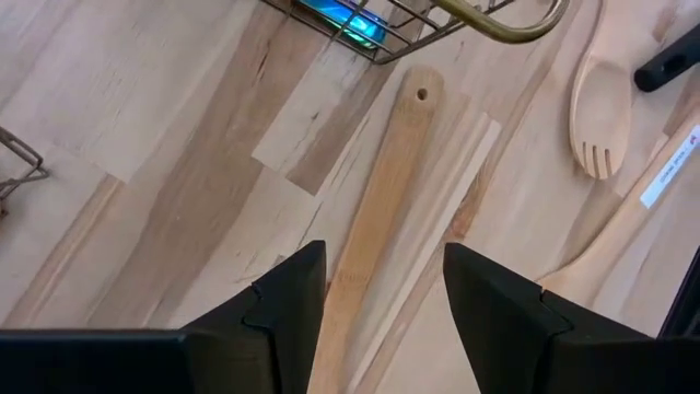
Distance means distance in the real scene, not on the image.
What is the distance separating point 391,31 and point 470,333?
0.194m

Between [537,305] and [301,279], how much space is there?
48mm

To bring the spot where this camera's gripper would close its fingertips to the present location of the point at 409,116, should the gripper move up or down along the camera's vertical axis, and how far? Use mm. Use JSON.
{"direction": "up", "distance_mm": 72}

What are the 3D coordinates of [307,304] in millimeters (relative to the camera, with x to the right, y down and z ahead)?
(-10, 24, 82)

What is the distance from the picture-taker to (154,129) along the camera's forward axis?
0.189 metres

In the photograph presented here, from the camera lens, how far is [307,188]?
8.42 inches

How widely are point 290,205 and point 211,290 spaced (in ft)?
0.215

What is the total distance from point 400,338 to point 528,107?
0.190 metres

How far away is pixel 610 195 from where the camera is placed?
286 mm

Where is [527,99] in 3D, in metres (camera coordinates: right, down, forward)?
(0.129, -0.074, 0.259)

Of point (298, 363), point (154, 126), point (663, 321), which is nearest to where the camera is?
point (298, 363)

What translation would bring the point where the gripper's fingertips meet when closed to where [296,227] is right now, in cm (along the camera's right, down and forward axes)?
(-4.3, -0.3, 10.3)

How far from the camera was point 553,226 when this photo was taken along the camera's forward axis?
27.0cm

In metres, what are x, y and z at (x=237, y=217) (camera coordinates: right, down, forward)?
(-0.066, 0.010, 0.203)

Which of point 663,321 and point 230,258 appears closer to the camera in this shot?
point 230,258

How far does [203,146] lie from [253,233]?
5.6cm

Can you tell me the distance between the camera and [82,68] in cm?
17.9

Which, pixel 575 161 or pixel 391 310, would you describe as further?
pixel 575 161

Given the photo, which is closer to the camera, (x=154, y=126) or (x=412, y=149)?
(x=154, y=126)

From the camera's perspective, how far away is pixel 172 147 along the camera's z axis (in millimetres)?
192

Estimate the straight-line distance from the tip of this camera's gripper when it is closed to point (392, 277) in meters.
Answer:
0.128

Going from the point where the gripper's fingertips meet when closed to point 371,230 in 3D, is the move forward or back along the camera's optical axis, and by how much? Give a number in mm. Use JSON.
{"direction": "forward", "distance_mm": 113}

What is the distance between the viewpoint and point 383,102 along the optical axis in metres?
0.226

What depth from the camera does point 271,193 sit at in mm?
208

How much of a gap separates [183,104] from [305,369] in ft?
0.540

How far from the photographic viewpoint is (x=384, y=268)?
9.09 inches

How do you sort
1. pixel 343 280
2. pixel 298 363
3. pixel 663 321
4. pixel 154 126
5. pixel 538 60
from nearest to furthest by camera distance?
pixel 298 363 < pixel 154 126 < pixel 343 280 < pixel 538 60 < pixel 663 321
